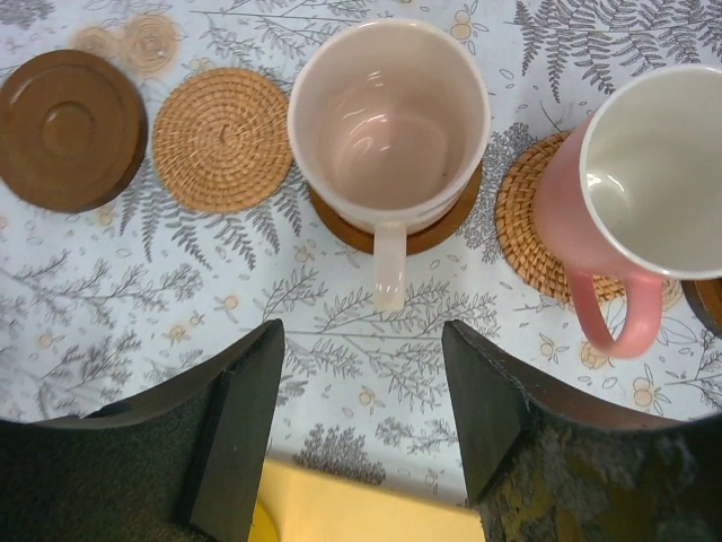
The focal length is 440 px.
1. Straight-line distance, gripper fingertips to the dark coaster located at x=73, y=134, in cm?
About 27.2 centimetres.
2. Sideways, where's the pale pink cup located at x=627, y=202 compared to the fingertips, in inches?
About 6.2 inches right.
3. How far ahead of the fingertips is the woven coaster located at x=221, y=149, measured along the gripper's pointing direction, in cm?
I'd say 16.6 centimetres.
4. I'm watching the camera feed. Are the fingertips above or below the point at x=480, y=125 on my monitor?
The fingertips appear below the point at x=480, y=125 in the frame.
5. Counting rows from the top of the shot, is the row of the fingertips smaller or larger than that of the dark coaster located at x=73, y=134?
The row number is larger for the fingertips.
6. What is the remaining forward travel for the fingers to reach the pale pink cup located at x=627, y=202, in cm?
Roughly 12.1 centimetres.
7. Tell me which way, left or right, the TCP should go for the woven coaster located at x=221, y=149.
Hmm, left.
